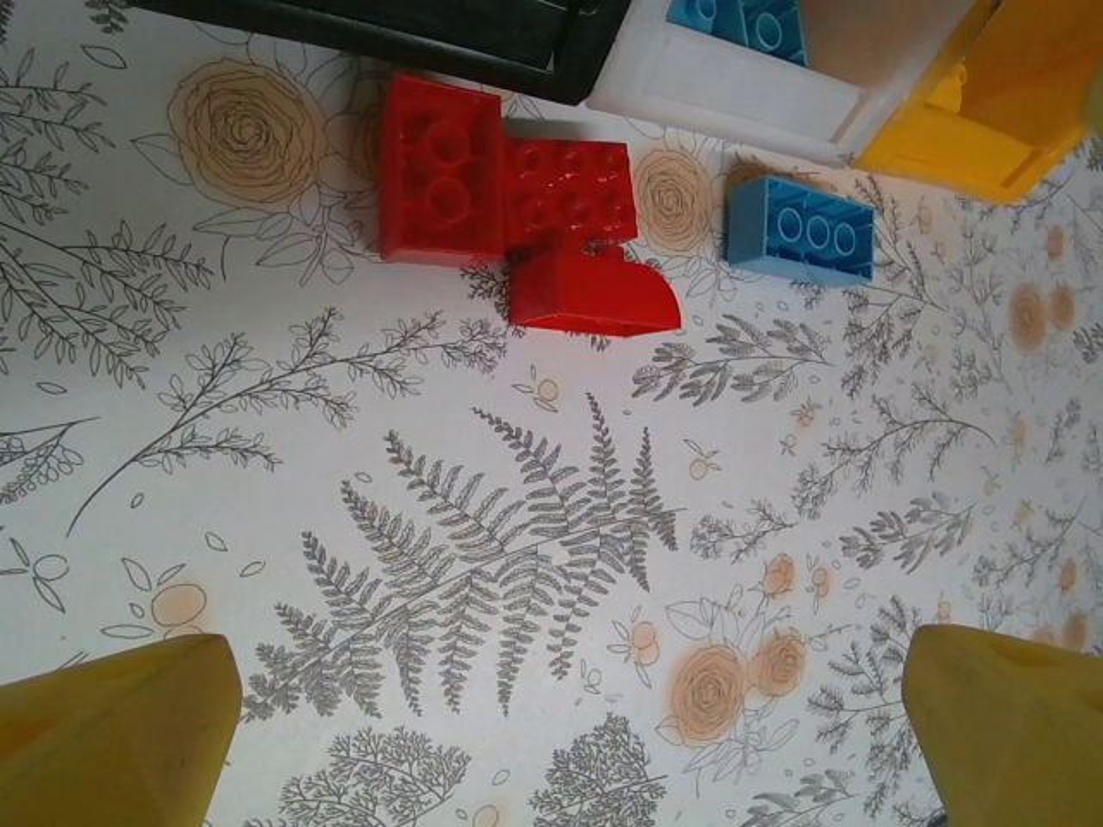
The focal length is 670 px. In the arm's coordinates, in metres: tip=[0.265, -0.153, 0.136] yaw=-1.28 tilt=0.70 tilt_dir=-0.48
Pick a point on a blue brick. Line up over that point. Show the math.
Blue brick: at (790, 231)
Going straight down, the gripper lands at: (360, 542)
Gap right in the image ≈ 0.160 m
Gap up in the image ≈ 0.109 m
Image right, in the arm's axes = (cos(yaw), sin(yaw)) = (cos(-1.28), sin(-1.28)) = (0.287, -0.958)
Image up, in the arm's axes = (-sin(yaw), cos(yaw)) = (0.958, 0.287)
Move = gap right × image right + gap up × image up = 0.160 × (0.287, -0.958) + 0.109 × (0.958, 0.287) = (0.150, -0.122) m
New position = tip + move = (0.265, -0.153) + (0.150, -0.122) = (0.415, -0.275) m
Length of the move = √(0.150² + (-0.122)²) = 0.193 m
Lined up already (within 0.02 m)? 0.193 ≥ 0.02, so no
